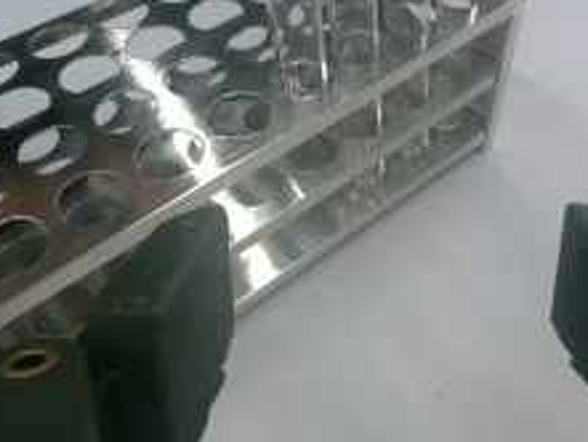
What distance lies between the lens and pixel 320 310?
8.32 inches

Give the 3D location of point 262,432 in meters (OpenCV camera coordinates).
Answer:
(-0.010, 0.068, 0.185)

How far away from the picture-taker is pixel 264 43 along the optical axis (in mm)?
191

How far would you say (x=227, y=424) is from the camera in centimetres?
18.8

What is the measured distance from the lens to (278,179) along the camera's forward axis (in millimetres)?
194

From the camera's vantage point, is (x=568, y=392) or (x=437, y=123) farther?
(x=437, y=123)

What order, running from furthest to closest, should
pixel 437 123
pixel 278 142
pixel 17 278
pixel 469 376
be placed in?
pixel 437 123 → pixel 469 376 → pixel 278 142 → pixel 17 278

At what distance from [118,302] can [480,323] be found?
0.156m

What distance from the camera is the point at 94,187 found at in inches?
6.34

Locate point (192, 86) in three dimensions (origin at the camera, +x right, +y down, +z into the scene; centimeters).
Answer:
(-3.0, -4.0, 18.1)

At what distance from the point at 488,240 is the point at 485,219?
11mm

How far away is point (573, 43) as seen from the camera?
0.963ft

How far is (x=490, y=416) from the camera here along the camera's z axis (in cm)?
17.9

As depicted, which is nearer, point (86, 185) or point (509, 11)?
point (86, 185)

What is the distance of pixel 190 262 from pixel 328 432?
0.391 feet

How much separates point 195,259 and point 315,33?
0.384 ft

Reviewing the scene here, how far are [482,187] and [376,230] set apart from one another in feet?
0.166

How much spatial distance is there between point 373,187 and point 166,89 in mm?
86

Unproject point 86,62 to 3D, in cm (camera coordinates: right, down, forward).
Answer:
(-6.7, -5.1, 19.9)

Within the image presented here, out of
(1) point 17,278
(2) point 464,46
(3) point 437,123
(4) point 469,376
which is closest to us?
(1) point 17,278

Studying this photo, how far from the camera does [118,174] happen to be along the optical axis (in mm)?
161

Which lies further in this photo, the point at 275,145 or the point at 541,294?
the point at 541,294

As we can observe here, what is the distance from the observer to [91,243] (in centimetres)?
14.8
